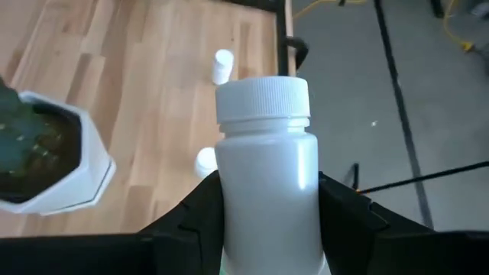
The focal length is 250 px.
Question: Calling sorted(objects, key=lambda o: o.y) on pixel coordinates with y pointing down, which is last, the bottle @ (267,148) or the white cap @ (270,96)?
Answer: the bottle

Question: In OpenGL-style texture coordinates with v = 0 at the bottom of the image, which has the greater v, the white cap @ (270,96) or the bottle @ (267,148)?
Answer: the white cap

